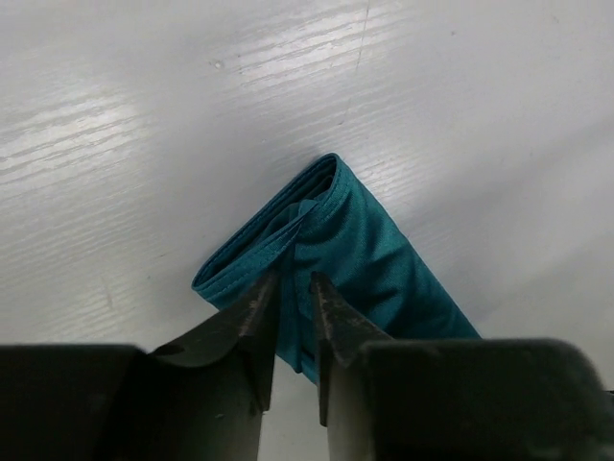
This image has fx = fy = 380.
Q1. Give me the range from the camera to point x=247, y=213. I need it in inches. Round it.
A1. 7 in.

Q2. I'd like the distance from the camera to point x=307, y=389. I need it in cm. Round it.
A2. 21 cm.

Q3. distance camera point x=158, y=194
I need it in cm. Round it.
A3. 15 cm.

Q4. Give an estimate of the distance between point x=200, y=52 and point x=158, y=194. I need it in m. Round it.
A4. 0.06 m.

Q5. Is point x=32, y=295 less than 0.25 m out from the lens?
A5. Yes.

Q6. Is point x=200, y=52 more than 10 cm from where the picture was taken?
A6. Yes.

